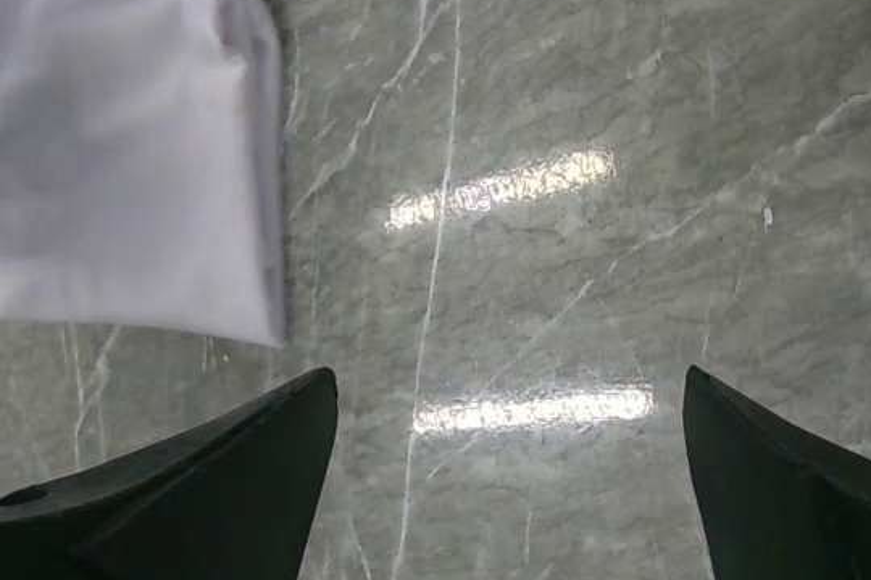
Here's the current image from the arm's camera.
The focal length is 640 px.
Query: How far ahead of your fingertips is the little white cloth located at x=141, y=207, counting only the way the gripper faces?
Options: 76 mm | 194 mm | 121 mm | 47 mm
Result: 194 mm
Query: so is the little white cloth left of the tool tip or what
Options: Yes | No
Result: Yes
